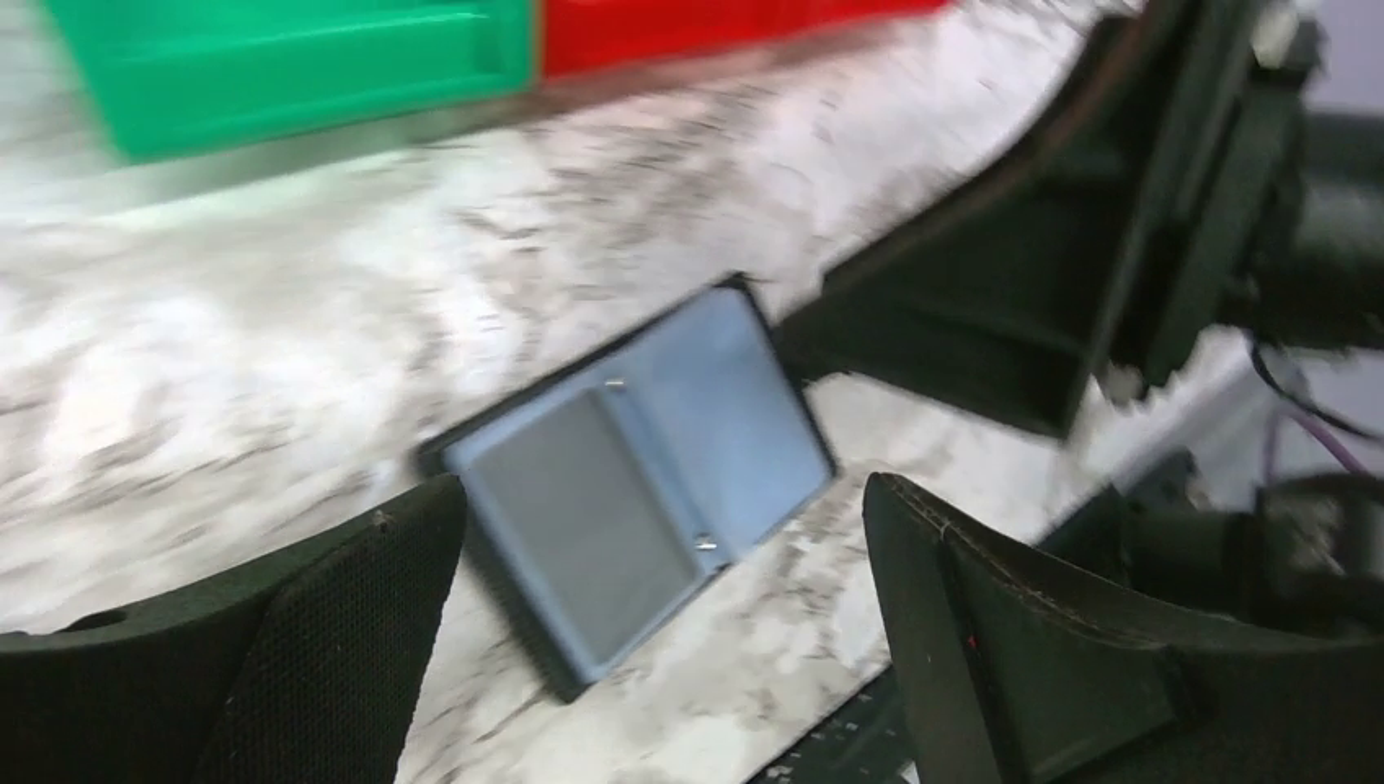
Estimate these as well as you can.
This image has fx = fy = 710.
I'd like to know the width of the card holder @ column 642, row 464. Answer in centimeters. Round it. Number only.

10

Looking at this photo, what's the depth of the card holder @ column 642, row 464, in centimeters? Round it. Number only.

27

